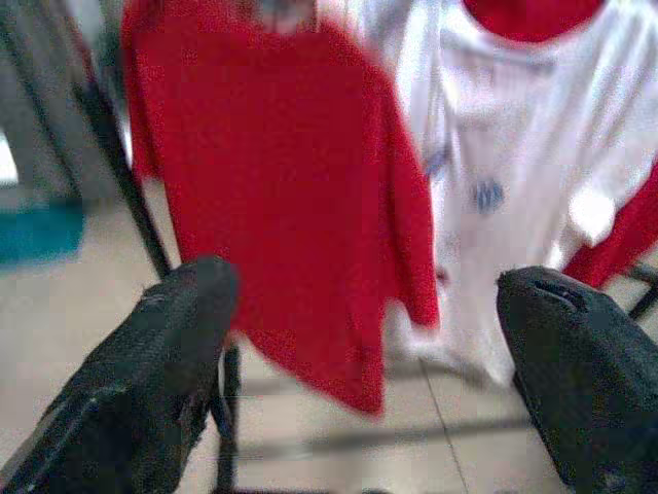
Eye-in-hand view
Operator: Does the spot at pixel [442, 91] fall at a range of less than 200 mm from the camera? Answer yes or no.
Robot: No
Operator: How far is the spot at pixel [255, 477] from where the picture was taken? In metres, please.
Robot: About 0.777 m
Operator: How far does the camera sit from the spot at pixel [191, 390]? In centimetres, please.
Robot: About 7.4 cm
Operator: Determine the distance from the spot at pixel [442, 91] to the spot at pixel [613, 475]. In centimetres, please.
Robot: About 45.9 cm
